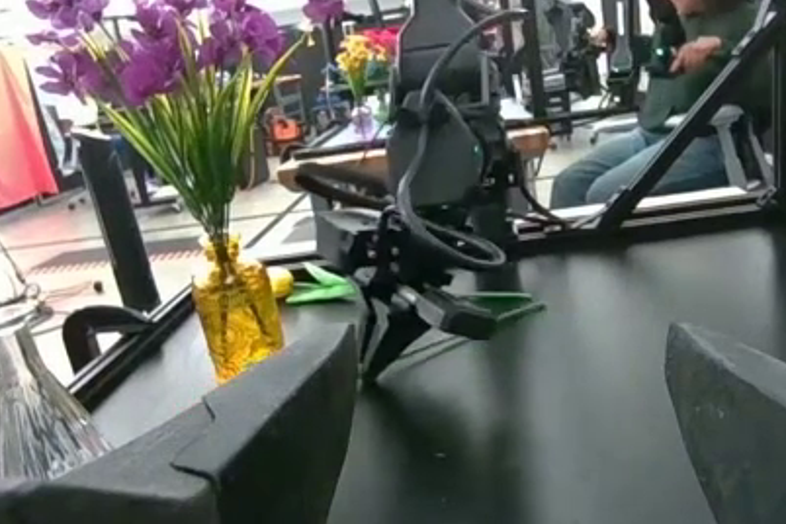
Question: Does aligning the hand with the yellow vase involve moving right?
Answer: Nope.

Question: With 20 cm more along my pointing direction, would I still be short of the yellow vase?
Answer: Yep.

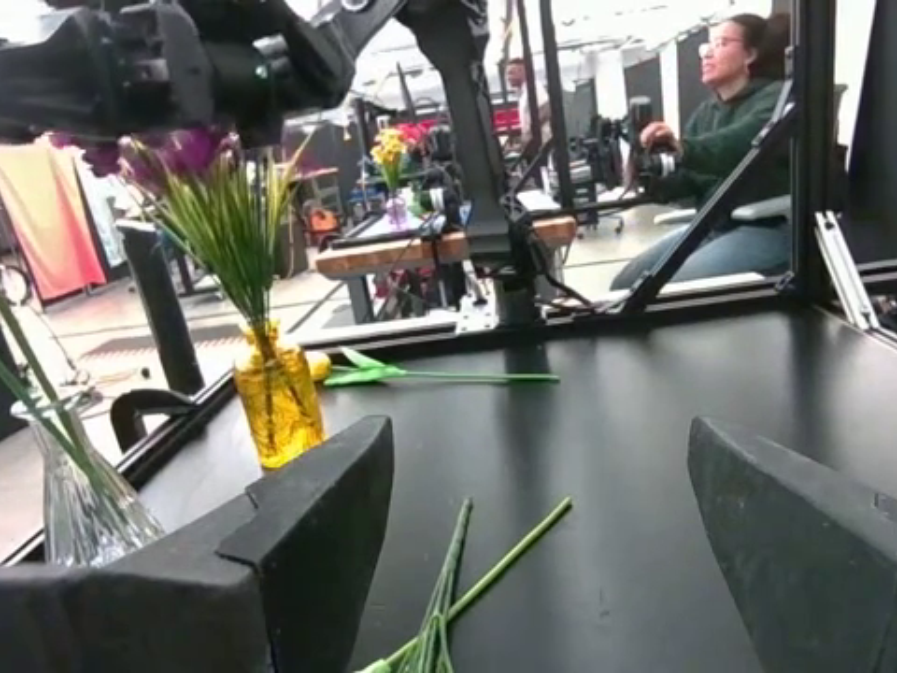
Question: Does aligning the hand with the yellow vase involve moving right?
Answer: Nope.

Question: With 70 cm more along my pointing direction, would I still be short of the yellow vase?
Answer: Nope.

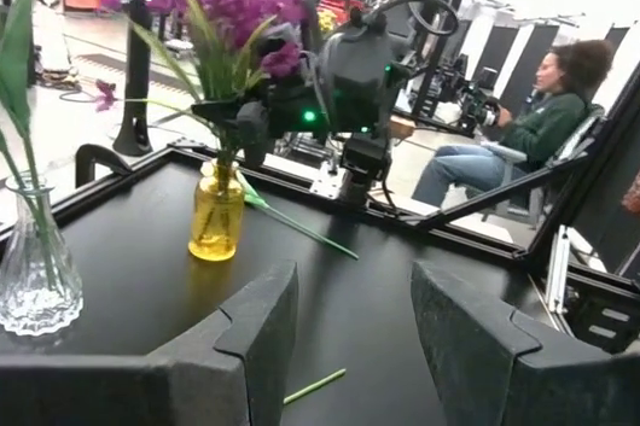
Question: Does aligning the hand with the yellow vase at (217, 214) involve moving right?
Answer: Nope.

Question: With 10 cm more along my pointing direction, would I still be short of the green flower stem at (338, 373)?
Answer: Yep.

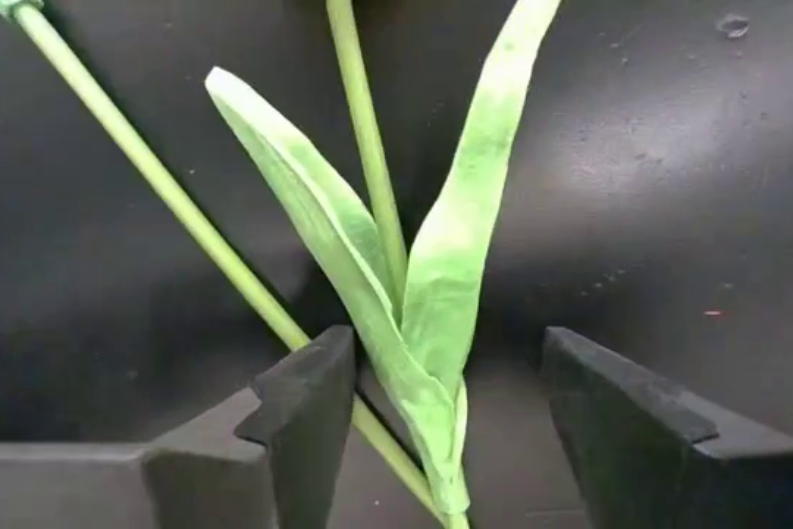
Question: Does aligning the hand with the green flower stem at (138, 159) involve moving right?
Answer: Nope.

